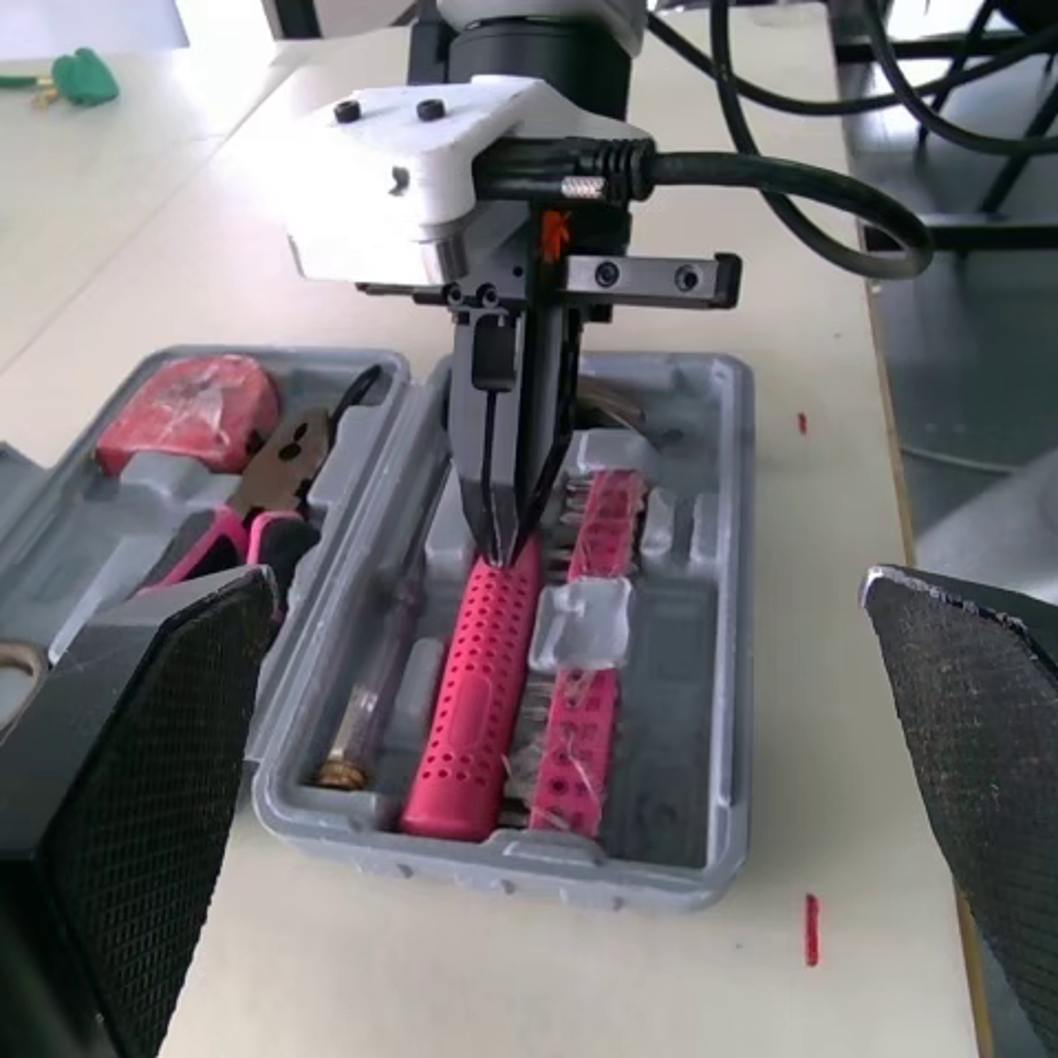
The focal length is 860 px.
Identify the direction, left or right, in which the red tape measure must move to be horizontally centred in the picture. Right.
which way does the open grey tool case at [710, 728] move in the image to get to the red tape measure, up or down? Up.
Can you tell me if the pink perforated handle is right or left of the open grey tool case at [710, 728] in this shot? Left.
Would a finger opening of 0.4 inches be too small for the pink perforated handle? Yep.
